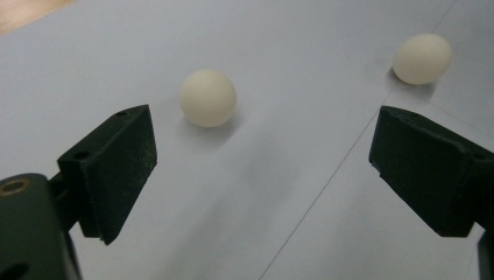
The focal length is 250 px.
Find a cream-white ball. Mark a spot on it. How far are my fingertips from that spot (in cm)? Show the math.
Where the fingertips would meet: pixel (257, 129), depth ≈ 10.8 cm
Cream-white ball: pixel (424, 55), depth ≈ 19.3 cm
Ahead = object depth − fingertip depth = 19.3 − 10.8 = 8.5 cm
Right of the fingertips ≈ 13.2 cm
Down from the fingertips ≈ -6.1 cm
Straight-line distance = √(ahead² + right² + down²) = √(8.5² + 13.2² + (-6.1)²) = 16.8 cm
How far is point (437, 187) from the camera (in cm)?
7.0
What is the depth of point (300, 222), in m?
0.157
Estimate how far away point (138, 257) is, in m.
0.142
